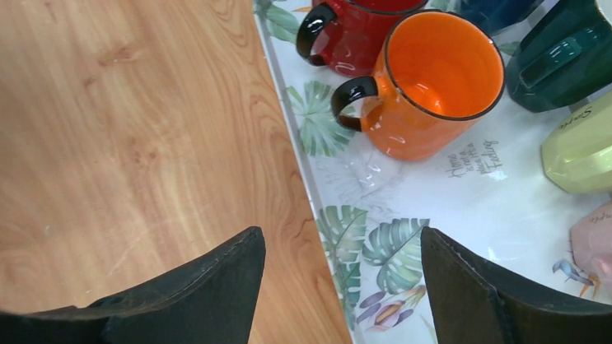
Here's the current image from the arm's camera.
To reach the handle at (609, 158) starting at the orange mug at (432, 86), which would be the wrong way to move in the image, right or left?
Left
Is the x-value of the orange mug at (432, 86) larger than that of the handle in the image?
No
